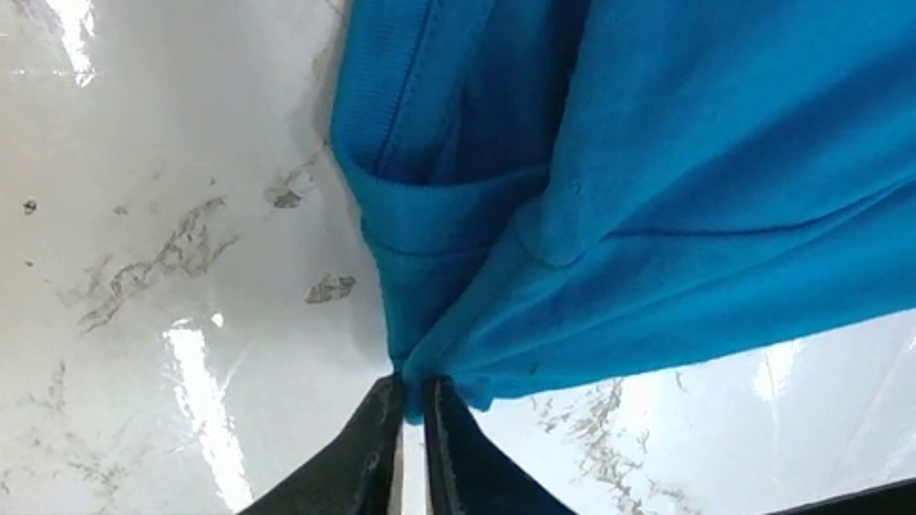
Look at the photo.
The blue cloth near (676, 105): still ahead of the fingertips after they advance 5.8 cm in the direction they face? no
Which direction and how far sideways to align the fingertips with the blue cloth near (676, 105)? right 5 cm
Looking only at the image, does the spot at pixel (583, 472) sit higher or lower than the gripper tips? lower
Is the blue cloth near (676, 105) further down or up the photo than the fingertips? up
